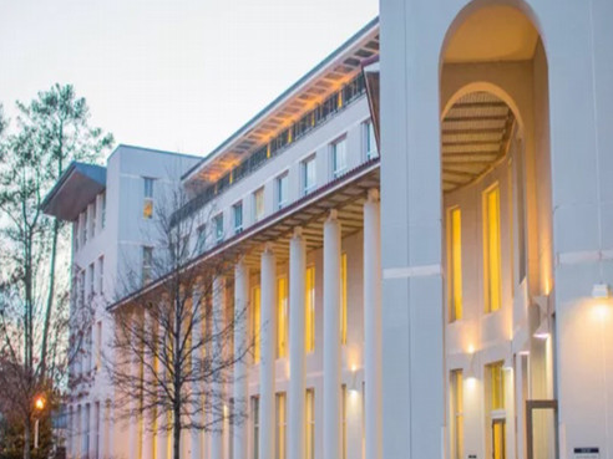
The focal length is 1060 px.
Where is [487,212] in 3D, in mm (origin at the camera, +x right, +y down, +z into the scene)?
(4504, -433, 26265)

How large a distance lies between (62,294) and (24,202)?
211 inches

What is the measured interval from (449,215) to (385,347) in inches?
549

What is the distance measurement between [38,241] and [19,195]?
270 cm

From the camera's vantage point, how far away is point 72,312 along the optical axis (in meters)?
54.0

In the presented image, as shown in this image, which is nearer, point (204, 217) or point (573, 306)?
point (573, 306)

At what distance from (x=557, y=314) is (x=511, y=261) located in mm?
9409

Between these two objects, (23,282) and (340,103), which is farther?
(23,282)

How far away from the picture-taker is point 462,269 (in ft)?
89.6

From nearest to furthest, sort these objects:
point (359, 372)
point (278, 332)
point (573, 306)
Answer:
point (573, 306), point (359, 372), point (278, 332)

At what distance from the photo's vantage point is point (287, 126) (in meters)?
43.9

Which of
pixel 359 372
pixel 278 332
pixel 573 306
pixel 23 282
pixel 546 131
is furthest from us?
pixel 23 282

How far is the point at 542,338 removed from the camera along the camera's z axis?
18.7 m

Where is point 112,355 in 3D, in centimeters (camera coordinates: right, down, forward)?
(-943, 613, 5212)

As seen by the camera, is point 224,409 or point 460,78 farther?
point 224,409

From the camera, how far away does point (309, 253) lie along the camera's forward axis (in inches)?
1485

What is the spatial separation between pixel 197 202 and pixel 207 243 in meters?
9.89

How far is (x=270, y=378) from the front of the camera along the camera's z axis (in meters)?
34.9

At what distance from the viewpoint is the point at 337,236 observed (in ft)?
102

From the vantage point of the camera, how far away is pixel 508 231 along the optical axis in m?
23.3

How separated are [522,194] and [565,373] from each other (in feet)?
26.3

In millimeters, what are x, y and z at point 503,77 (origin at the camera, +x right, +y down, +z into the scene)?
(3664, -2821, 19597)

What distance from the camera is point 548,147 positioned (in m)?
17.6
